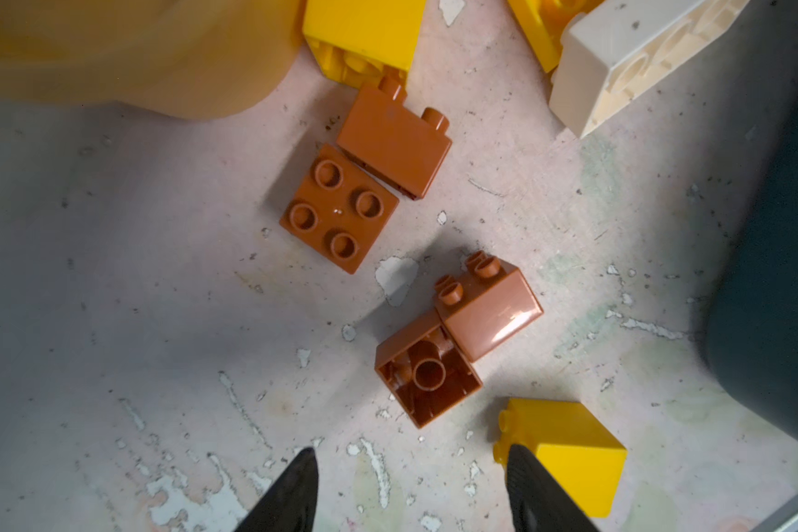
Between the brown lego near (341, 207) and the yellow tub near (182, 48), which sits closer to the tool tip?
The brown lego.
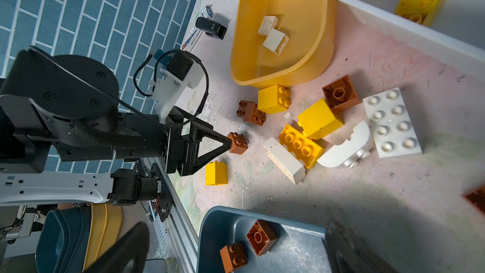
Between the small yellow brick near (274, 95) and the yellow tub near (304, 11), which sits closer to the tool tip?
The small yellow brick.
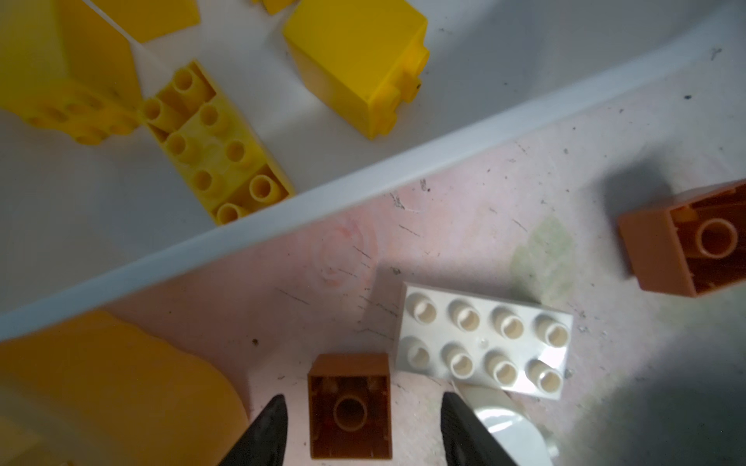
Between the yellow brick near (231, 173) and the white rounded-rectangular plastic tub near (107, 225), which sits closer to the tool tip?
The yellow brick.
